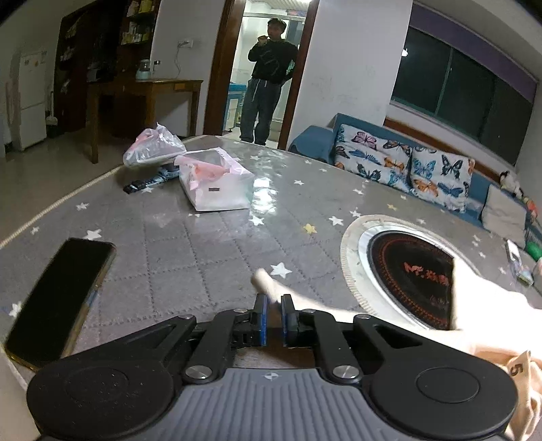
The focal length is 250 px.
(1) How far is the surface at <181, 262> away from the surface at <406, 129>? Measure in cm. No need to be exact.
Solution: Estimated: 237 cm.
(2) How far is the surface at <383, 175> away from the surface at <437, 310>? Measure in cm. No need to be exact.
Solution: Estimated: 160 cm.
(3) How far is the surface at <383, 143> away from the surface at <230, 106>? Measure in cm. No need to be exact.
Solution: Estimated: 210 cm.
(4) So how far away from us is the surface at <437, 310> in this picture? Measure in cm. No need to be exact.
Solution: About 27 cm.
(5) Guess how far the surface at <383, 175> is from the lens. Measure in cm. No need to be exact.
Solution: Estimated at 166 cm.
